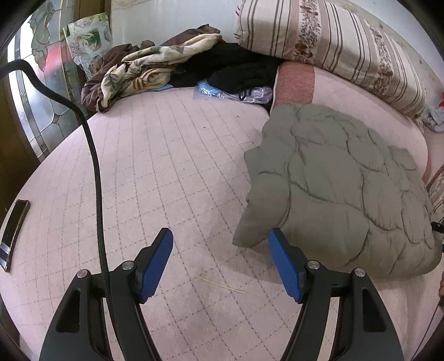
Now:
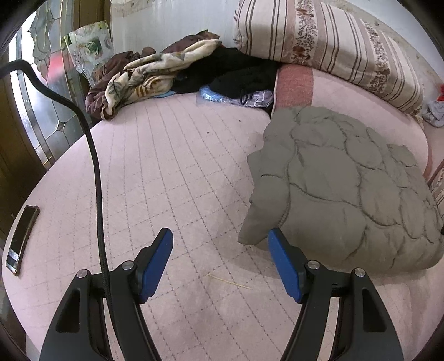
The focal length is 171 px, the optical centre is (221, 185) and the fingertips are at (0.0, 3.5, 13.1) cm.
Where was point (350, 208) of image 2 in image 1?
[353, 211]
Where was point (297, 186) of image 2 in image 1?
[298, 185]
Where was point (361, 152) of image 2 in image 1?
[363, 152]
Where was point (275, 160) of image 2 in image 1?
[274, 157]
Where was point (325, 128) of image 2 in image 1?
[327, 127]
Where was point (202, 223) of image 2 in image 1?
[195, 222]
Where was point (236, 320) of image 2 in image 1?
[228, 326]
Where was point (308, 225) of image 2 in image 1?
[309, 228]
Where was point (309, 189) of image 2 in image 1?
[311, 189]
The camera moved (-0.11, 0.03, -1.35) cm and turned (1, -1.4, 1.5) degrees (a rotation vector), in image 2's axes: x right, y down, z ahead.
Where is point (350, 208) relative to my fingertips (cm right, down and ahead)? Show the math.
In image 1: (353, 211)
Lens distortion: too large to triangulate
Depth ≈ 13.8 cm
Right of the camera ≈ 13.3 cm
Down from the camera ≈ 2.4 cm
From the fingertips = (right, down, depth) − fingertips = (13.3, 2.4, 13.8) − (0.0, 3.5, 13.1) = (13.3, -1.1, 0.7) cm
Would the fingertips close on that exact spot? no
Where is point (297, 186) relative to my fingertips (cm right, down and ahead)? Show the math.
In image 1: (298, 185)
Lens distortion: small
Corrected for the turn = (298, 185) rotated by (-1, 1.4, -1.5) degrees = (303, 186)
Disparity in x = 303 − 297 = 6 px, too small to triangulate
Depth ≈ 16.2 cm
Right of the camera ≈ 7.7 cm
Down from the camera ≈ 0.1 cm
From the fingertips = (right, down, depth) − fingertips = (7.7, 0.1, 16.2) − (0.0, 3.5, 13.1) = (7.7, -3.4, 3.1) cm
Would the fingertips close on that exact spot? no
